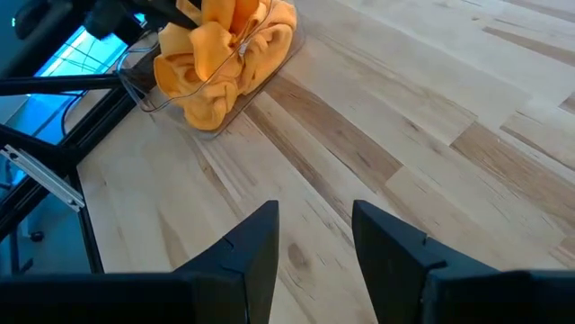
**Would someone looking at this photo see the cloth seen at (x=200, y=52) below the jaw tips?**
No.

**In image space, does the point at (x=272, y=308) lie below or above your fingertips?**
The point at (x=272, y=308) appears below the fingertips in the shot.

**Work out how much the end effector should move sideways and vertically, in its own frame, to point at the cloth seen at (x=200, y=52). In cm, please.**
You'd move 12.7cm to the left and 5.7cm up.

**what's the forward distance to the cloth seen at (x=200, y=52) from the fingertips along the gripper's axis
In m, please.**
0.294m.

